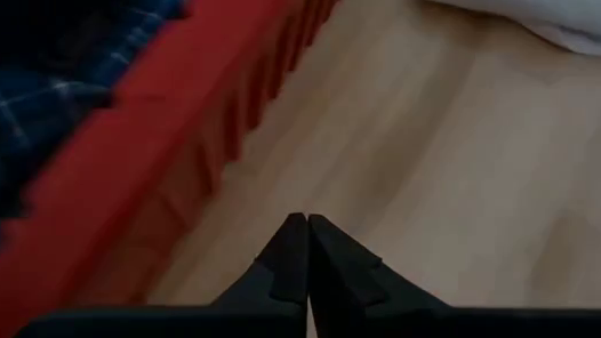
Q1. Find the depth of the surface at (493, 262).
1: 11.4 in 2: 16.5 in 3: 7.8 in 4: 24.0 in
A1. 1

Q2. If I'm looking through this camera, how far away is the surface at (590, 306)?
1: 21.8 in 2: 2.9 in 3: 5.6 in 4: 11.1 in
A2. 4

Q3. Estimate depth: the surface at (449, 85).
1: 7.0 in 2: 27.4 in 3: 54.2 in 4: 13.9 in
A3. 4

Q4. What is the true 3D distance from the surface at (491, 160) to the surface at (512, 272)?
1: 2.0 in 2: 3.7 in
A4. 2

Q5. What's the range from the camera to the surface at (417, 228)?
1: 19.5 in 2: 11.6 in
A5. 2

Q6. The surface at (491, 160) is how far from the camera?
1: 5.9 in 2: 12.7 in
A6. 2

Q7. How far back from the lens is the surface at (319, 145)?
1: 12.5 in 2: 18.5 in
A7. 1

